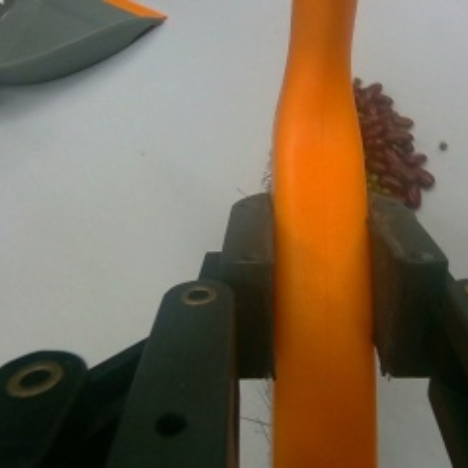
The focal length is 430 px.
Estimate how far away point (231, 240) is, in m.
0.086
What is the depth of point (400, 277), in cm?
7.6
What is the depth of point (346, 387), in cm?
8.4
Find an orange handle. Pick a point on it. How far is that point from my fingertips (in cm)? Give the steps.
Where the fingertips would meet: at (317, 258), depth ≈ 11.2 cm
Orange handle: at (326, 375), depth ≈ 8.4 cm
Forward = object depth − fingertip depth = 8.4 − 11.2 = -2.8 cm
Right of the fingertips ≈ 0.0 cm
Down from the fingertips ≈ 2.2 cm
Straight-line distance = √(forward² + right² + down²) = √((-2.8)² + 0.0² + 2.2²) = 3.6 cm
